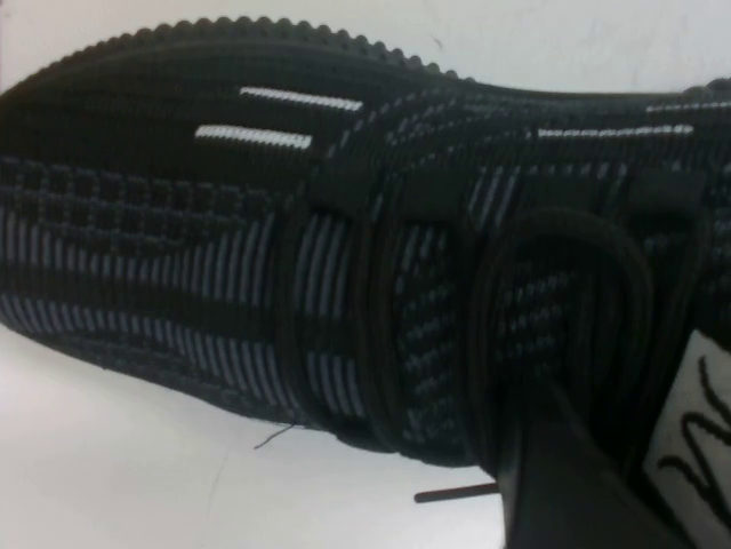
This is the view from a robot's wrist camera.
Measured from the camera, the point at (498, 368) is 12 cm away.
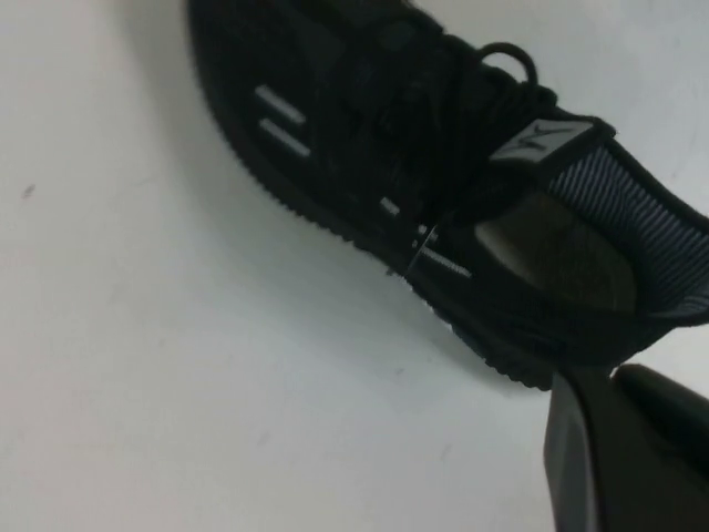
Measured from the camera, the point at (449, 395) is 31 cm away.
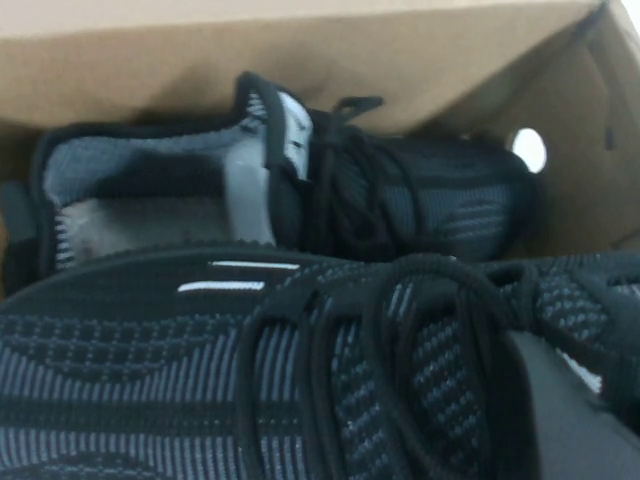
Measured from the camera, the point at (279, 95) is 22 cm away.
